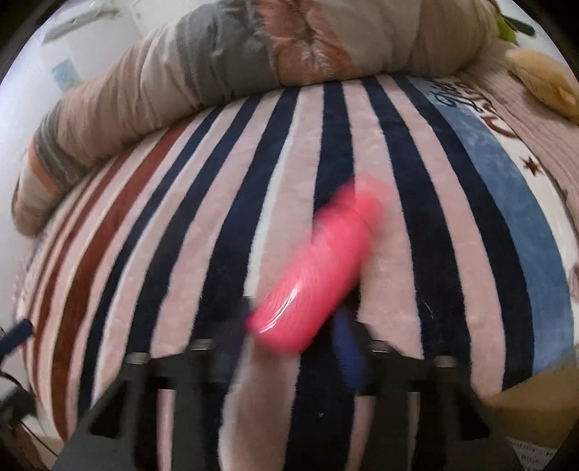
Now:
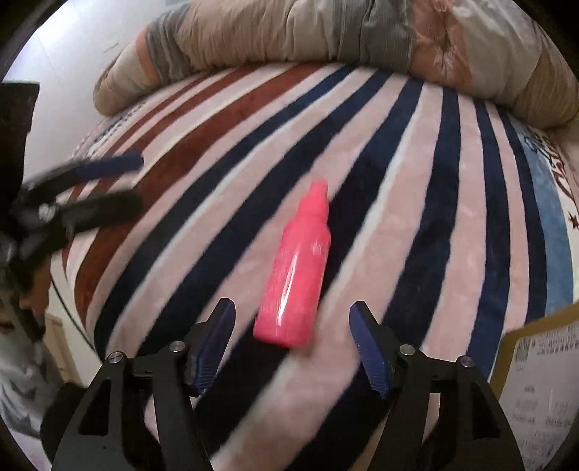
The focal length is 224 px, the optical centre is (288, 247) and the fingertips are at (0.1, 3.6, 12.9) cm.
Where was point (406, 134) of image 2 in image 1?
[276, 175]
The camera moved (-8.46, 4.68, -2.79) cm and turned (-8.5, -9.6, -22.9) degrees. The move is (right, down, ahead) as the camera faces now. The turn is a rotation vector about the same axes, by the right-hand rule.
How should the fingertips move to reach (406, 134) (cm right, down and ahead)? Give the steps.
In image 1: (276, 175)
Lens distortion: too large to triangulate
Depth: about 20.5 cm
Right of the camera: about 13.5 cm
Down from the camera: about -12.9 cm
From the fingertips = (right, down, depth) - fingertips = (13.5, -12.9, 20.5) - (0.1, 3.6, 12.9) = (13.4, -16.5, 7.6) cm
Is that point where the fingertips would close? no
